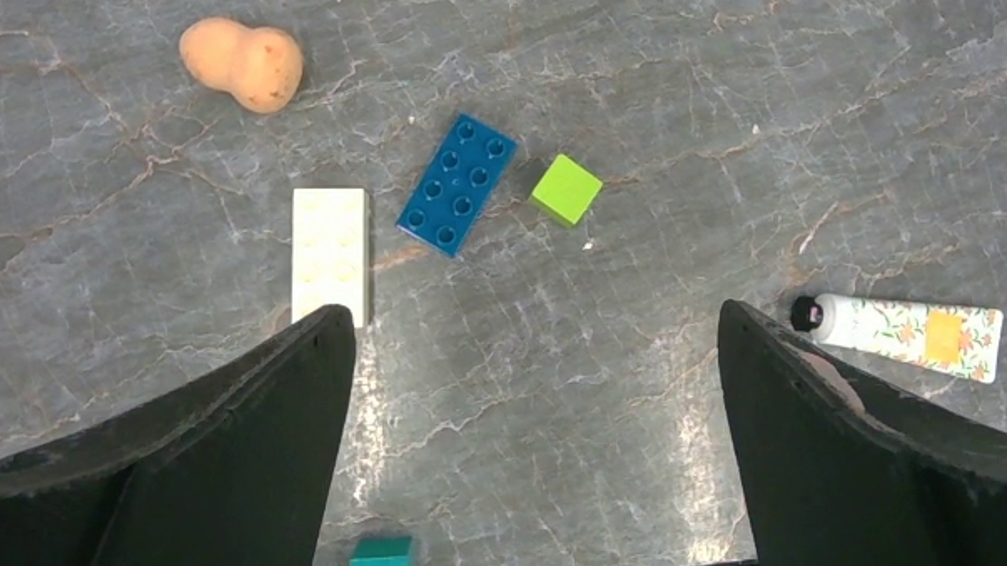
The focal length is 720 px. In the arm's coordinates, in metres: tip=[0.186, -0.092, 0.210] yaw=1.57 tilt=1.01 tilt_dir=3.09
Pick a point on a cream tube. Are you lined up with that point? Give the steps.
Cream tube: at (941, 338)
Spot straight below the gripper: (499, 321)
Offset right in the image: about 0.219 m
Offset up in the image: about -0.010 m
Image right, in the arm's axes = (cos(yaw), sin(yaw)) = (cos(1.57), sin(1.57)) = (0.001, 1.000)
Image up, in the arm's axes = (-sin(yaw), cos(yaw)) = (-1.000, 0.001)
Move = offset right * image right + offset up * image up = 0.219 * (0.001, 1.000) + (-0.010) * (-1.000, 0.001) = (0.010, 0.219) m
Target = tip + move = (0.186, -0.092) + (0.010, 0.219) = (0.196, 0.127) m
Length of the move = sqrt(0.010^2 + 0.219^2) = 0.219 m
Lined up (within 0.02 m)? 0.219 >= 0.02, so no
